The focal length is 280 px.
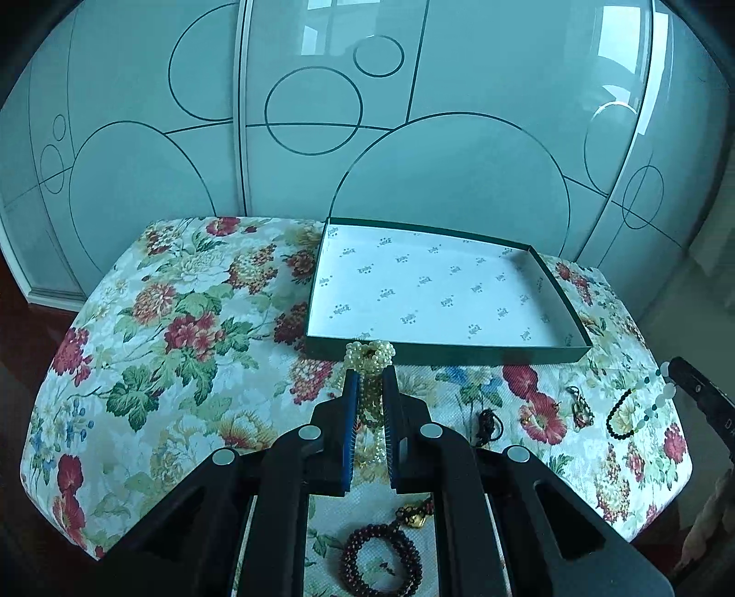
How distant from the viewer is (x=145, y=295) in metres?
0.279

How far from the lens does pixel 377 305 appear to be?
0.316m

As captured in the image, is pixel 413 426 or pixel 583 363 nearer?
pixel 413 426

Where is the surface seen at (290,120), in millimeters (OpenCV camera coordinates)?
(-124, -289, 352)

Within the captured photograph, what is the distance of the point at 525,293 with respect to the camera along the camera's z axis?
0.372m

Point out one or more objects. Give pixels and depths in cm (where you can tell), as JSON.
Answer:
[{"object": "pearl necklace", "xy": [370, 356]}, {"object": "floral cloth", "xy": [184, 331], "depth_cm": 25.5}, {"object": "black cord pendant", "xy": [488, 425]}, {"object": "small gold-toned charm", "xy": [416, 521], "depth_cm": 16.1}, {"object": "dark red bead bracelet", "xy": [381, 558]}, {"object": "green box", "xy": [441, 356], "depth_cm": 25.6}]

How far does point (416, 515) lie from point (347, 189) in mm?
455

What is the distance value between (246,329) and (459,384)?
220 mm

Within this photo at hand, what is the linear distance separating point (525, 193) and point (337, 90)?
0.371 m

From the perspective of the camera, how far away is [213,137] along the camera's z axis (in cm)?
35.5

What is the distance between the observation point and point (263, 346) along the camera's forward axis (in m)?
0.259

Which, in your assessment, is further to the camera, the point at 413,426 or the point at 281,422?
the point at 281,422

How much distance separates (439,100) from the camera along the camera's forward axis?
0.332 meters

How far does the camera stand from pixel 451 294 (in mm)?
348

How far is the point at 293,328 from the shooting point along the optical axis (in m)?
0.280

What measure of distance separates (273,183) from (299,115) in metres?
0.129

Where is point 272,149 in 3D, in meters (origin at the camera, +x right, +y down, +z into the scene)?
(-0.159, -0.255, 0.384)
